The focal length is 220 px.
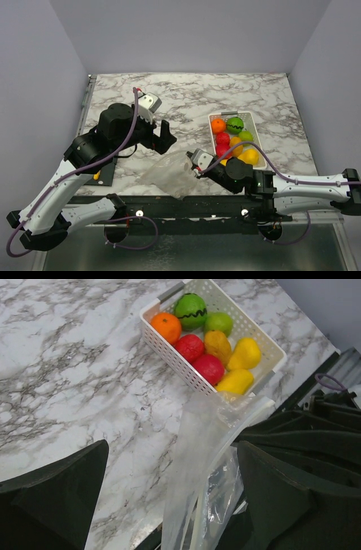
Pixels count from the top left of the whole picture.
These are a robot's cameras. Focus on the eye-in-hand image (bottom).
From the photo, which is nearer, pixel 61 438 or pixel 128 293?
pixel 61 438

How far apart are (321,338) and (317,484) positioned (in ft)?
2.497

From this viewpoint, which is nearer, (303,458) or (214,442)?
(303,458)

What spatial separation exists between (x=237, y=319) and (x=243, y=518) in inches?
18.35

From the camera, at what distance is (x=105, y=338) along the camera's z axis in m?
0.513

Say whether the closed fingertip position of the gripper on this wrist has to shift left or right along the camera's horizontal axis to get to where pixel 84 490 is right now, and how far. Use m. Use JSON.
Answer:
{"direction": "left", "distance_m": 0.043}

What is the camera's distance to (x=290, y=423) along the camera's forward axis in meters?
0.226

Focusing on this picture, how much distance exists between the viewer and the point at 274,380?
594 mm

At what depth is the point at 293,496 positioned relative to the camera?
0.075 meters

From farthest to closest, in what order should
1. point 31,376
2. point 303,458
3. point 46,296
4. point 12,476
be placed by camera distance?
point 46,296
point 31,376
point 12,476
point 303,458

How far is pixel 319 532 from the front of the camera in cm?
6.3

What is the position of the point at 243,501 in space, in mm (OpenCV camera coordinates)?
(135, 187, 492)

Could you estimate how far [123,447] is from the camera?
1.519 ft

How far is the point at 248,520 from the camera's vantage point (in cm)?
48.4

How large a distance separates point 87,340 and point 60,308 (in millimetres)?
101

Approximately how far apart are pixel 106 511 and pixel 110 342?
0.370 meters

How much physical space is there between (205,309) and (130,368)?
22.0cm

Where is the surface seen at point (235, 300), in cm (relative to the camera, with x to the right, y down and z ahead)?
(15.3, -33.5, 63.1)

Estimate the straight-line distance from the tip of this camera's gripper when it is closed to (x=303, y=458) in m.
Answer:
0.125

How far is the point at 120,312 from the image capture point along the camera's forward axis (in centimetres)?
53.8

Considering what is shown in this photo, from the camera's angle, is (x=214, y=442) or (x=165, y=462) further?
(x=165, y=462)

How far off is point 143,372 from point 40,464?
0.928 feet

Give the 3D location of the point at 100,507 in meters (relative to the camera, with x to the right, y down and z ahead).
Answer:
(-0.160, 0.174, 0.426)

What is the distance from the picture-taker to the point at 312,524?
2.53 inches

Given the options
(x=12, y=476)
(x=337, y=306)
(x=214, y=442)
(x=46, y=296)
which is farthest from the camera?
(x=337, y=306)

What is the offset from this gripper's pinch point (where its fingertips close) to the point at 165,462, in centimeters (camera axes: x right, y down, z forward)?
(-2.9, 7.8, 32.6)

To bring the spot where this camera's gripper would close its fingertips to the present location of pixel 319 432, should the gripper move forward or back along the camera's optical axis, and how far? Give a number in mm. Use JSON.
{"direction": "forward", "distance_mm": 36}
